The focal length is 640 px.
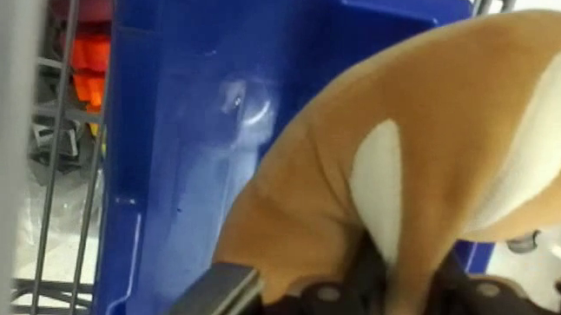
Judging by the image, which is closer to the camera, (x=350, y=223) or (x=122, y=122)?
(x=350, y=223)

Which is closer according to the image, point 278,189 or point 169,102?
point 278,189

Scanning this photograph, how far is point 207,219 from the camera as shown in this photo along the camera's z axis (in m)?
0.26

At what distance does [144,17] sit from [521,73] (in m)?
0.14

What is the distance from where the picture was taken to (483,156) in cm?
13.8

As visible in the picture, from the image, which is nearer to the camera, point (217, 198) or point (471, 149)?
point (471, 149)

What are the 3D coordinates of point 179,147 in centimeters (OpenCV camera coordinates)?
(-3.9, -0.4, 24.5)

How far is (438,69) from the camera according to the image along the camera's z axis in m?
0.14

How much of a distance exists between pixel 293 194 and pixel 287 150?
0.47 inches

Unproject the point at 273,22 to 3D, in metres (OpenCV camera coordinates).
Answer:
(-0.002, -0.051, 0.246)

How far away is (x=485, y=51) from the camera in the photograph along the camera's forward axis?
0.473 ft

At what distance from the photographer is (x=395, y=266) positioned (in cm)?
14.0

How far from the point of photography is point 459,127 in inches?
5.50

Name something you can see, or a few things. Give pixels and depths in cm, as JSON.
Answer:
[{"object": "blue tray", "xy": [184, 105], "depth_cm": 24.2}]

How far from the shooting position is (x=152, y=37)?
0.761ft

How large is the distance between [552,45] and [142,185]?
0.505 feet

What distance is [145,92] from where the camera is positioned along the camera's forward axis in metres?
0.24

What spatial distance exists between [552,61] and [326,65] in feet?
0.41
